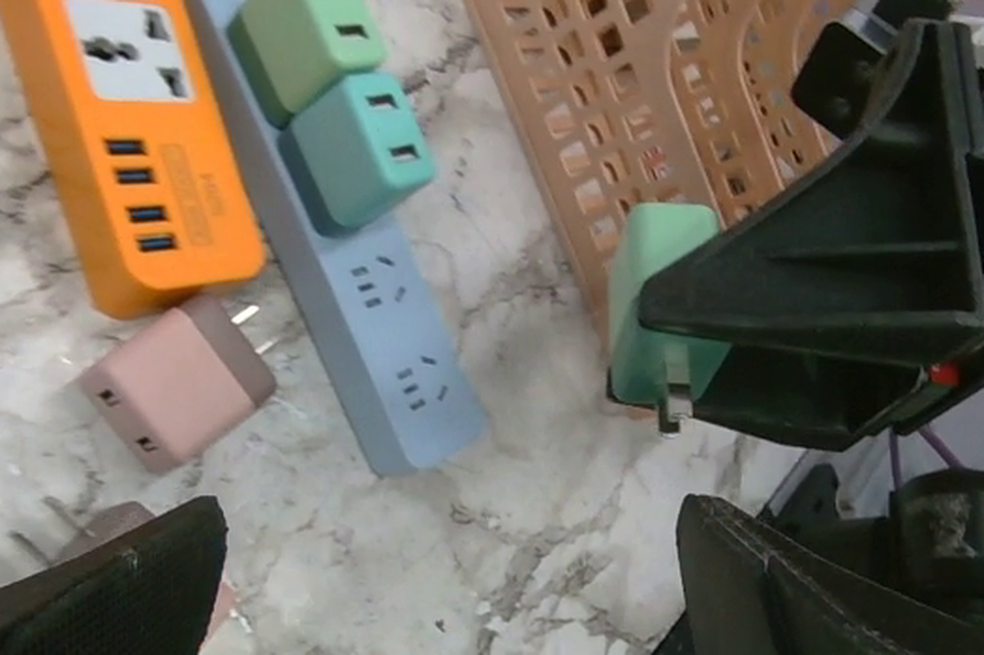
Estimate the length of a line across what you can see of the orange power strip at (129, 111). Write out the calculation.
Physical size ~ 5.6 cm
Edges: (42, 140), (209, 85)
Size in the image = sqrt((209 - 42)**2 + (140 - 85)**2) = 176 px
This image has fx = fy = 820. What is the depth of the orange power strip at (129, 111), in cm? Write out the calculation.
Depth = focal length * physical size / size in the image = 820 * 5.6 / 176 = 26.1 cm
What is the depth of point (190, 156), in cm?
26.5
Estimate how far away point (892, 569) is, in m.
0.46
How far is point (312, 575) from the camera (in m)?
0.30
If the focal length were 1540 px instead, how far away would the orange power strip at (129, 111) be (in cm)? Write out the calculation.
Depth = focal length * physical size / size in the image = 1540 * 5.6 / 176 = 49.0 cm
